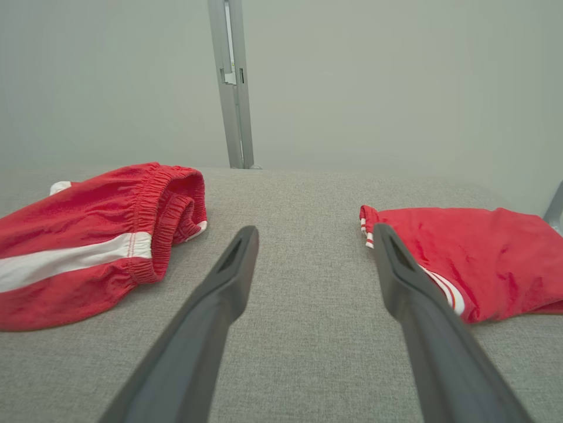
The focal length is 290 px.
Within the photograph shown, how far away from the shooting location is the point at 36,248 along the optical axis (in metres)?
0.250

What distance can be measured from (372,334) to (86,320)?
9.22 inches

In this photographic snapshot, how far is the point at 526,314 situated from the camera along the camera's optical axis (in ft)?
0.767

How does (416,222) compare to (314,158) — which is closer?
(416,222)

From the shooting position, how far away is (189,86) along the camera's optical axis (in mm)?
776

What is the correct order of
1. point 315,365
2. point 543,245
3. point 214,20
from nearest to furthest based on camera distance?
point 315,365
point 543,245
point 214,20

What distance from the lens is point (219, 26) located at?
2.285 feet

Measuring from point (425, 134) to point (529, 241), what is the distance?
56.7 cm

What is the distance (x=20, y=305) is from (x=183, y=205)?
0.488 ft

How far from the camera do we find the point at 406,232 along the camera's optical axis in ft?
0.951

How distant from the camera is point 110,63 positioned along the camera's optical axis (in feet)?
2.522

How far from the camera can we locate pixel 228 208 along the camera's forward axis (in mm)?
386

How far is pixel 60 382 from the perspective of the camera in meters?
0.210

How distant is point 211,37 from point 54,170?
0.458 metres

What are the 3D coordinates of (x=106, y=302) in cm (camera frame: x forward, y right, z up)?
(25.2, -14.7, -7.7)

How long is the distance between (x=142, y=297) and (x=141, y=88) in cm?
71.1

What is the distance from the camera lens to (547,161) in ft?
2.466

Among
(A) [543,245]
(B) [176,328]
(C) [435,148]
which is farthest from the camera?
(C) [435,148]

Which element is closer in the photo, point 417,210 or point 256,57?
point 417,210

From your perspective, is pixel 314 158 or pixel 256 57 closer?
pixel 256 57

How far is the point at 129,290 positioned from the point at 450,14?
0.821m

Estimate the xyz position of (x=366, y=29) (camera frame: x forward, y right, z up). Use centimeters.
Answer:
(66.2, 20.0, 43.2)

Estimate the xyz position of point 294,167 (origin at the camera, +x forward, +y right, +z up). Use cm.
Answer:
(86.6, 3.9, 13.1)
